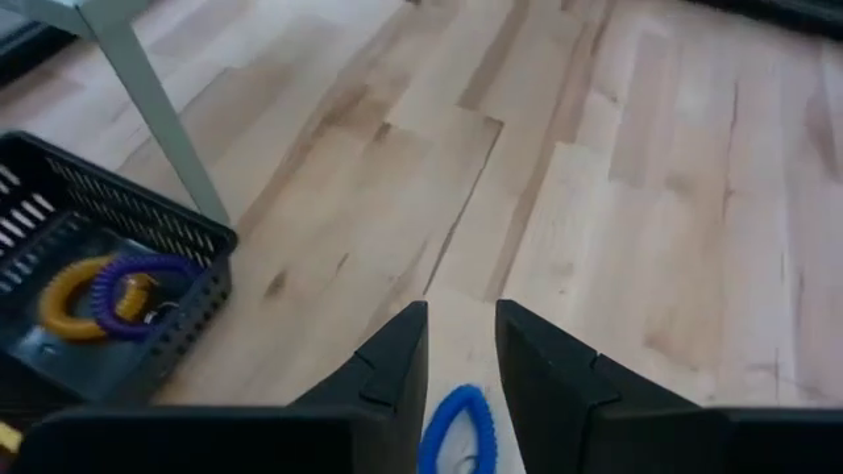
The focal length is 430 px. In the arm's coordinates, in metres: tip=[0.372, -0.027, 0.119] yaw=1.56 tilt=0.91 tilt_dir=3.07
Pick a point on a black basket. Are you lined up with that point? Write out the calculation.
Black basket: pixel (77, 215)
Spot straight below the gripper: (425, 412)
Error right in the image ≈ -0.221 m
Error up in the image ≈ 0.114 m
Image right, in the arm's axes = (cos(yaw), sin(yaw)) = (cos(1.56), sin(1.56)) = (0.011, 1.000)
Image up, in the arm's axes = (-sin(yaw), cos(yaw)) = (-1.000, 0.011)
Move = error right * image right + error up * image up = -0.221 * (0.011, 1.000) + 0.114 * (-1.000, 0.011) = (-0.116, -0.220) m
Goal = tip + move = (0.372, -0.027) + (-0.116, -0.220) = (0.256, -0.247) m
Length of the move = sqrt((-0.116)^2 + (-0.220)^2) = 0.249 m
Lined up (within 0.02 m)? 0.249 >= 0.02, so no
